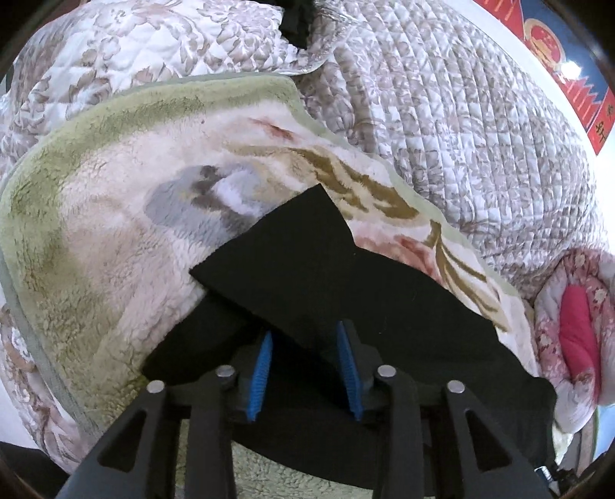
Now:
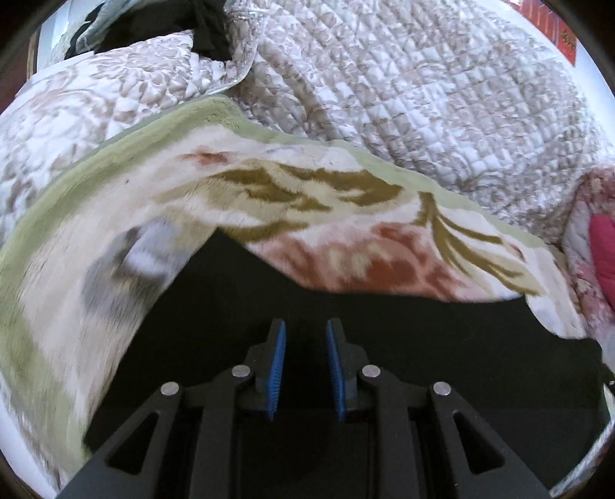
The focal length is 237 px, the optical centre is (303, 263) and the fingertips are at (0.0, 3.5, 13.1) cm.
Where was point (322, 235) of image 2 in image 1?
[359, 229]
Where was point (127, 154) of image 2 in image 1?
[211, 97]
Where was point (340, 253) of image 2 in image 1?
[371, 247]
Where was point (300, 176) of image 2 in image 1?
[351, 176]
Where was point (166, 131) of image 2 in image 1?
[245, 91]
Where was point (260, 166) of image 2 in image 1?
[326, 155]
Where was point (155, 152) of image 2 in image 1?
[228, 106]
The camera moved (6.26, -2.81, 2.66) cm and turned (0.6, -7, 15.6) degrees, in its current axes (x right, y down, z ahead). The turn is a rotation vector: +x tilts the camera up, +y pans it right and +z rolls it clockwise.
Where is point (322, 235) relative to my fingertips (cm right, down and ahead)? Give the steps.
Match in image 1: (359, 229)
Lens distortion: small
Without the rotation = (359, 229) rotated by (-0.6, 7, -15.6) degrees = (379, 212)
Disparity in x = 379 - 322 = 57 px
Pixels from centre = 379 - 303 = 76 px
Depth = (focal length · move right - pixels from centre · move ahead) / disparity = (237 · 6.26 - 76 · 2.66) / 57 = (1483.62 - 202.16) / 57 = 1281.46 / 57 = 22.5 cm
Right of the camera = (x - centre x) · depth / focal length = (322 - 303) · 22.5 / 237 = 1.8 cm
Down from the camera = (y - centre y) · depth / focal length = (235 - 263) · 22.5 / 237 = -2.7 cm
From the fingertips = (right, down, depth) - fingertips = (1.8, -2.7, 22.5) - (0.0, 3.5, 13.1) = (1.8, -6.2, 9.4) cm
Between the fingers? no
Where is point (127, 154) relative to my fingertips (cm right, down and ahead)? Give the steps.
Match in image 1: (211, 97)
Lens distortion: too large to triangulate
Depth by eye ≈ 16.8 cm
Right of the camera ≈ -17.6 cm
Down from the camera ≈ -10.9 cm
From the fingertips = (right, down, depth) - fingertips = (-17.6, -10.9, 16.8) - (0.0, 3.5, 13.1) = (-17.6, -14.4, 3.7) cm
Between the fingers? no
